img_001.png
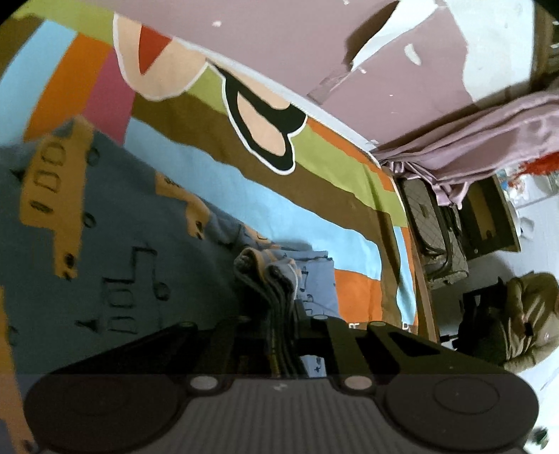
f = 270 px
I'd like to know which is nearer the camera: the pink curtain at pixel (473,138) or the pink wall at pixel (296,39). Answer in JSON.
{"answer": "pink wall"}
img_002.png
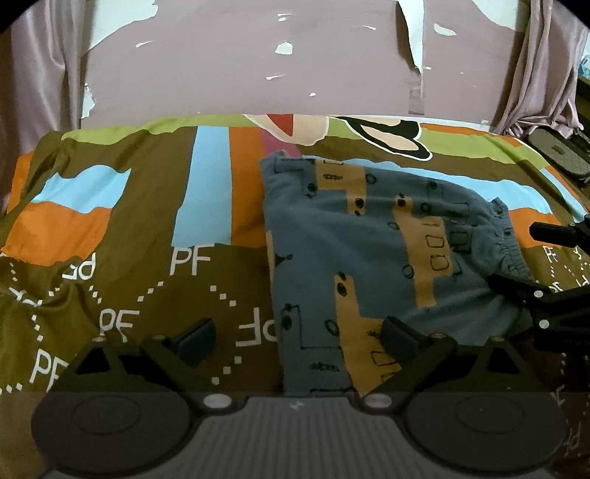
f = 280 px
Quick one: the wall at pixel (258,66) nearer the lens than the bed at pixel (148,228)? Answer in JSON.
{"answer": false}
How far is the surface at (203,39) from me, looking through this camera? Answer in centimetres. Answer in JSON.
{"answer_cm": 29.4}
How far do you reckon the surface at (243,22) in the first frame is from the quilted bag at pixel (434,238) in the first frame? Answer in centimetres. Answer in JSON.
{"answer_cm": 63.2}
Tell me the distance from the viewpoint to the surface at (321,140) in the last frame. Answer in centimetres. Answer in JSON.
{"answer_cm": 33.0}
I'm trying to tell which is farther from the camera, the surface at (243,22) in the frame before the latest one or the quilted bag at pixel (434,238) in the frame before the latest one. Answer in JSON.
{"answer": "quilted bag at pixel (434,238) in the frame before the latest one"}
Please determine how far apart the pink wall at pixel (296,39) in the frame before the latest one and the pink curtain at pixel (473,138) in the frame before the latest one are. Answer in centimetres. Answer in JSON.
{"answer_cm": 49.0}
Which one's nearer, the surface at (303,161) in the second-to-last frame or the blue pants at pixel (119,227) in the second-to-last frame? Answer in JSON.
{"answer": "blue pants at pixel (119,227) in the second-to-last frame"}
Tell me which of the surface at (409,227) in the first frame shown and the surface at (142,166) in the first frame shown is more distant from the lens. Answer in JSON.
{"answer": "surface at (409,227) in the first frame shown"}
